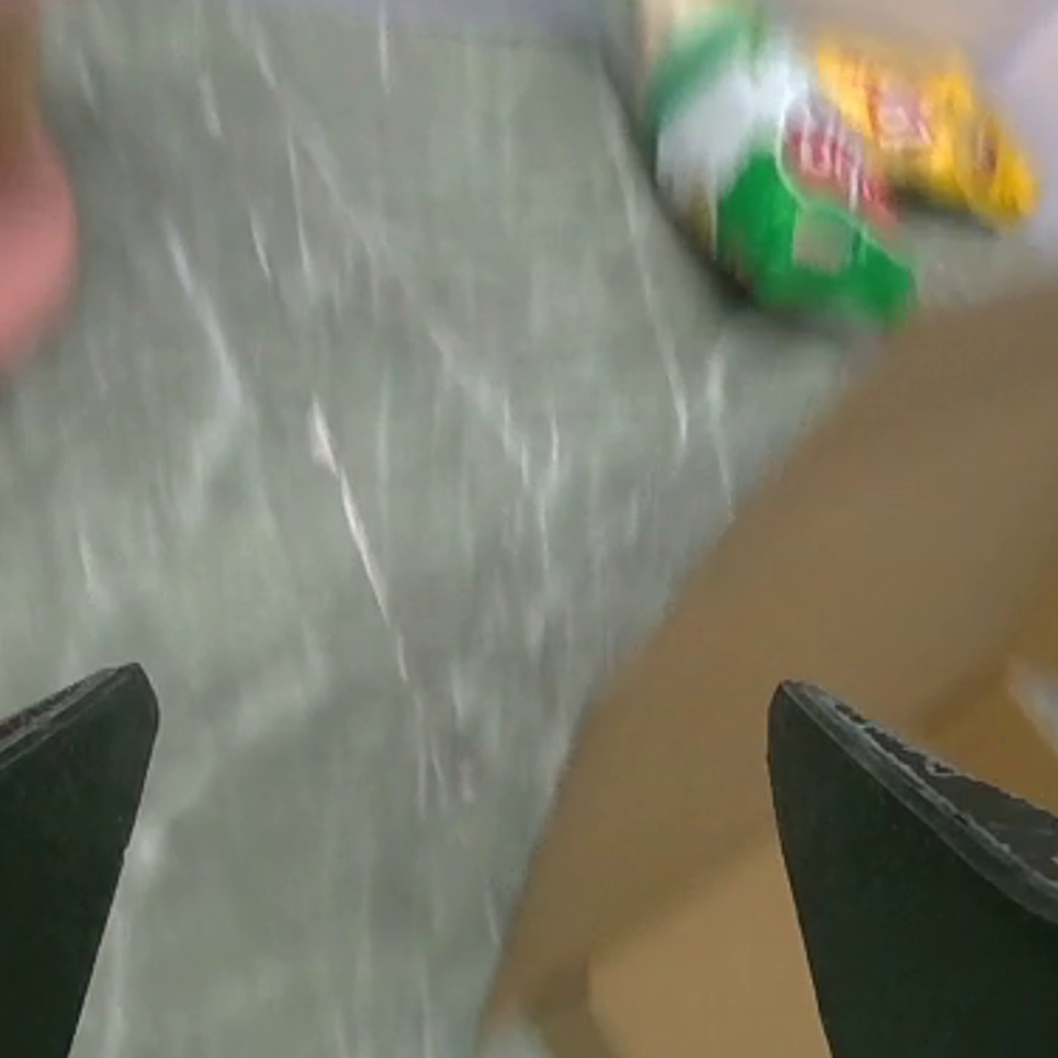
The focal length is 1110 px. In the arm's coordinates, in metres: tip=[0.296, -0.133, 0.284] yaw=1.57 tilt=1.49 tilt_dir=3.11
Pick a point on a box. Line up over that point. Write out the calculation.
Box: at (988, 512)
Spot straight below the gripper: (171, 1052)
Gap right in the picture ≈ 0.191 m
Gap up in the picture ≈ 0.135 m
Picture right, in the arm's axes = (cos(yaw), sin(yaw)) = (cos(1.57), sin(1.57)) = (0.001, 1.000)
Picture up, in the arm's axes = (-sin(yaw), cos(yaw)) = (-1.000, 0.001)
Move = gap right × picture right + gap up × picture up = 0.191 × (0.001, 1.000) + 0.135 × (-1.000, 0.001) = (-0.135, 0.191) m
New position = tip + move = (0.296, -0.133) + (-0.135, 0.191) = (0.161, 0.058) m
Distance to move = √((-0.135)² + 0.191²) = 0.234 m
Lined up to begin with (within 0.02 m)? 0.234 ≥ 0.02, so no
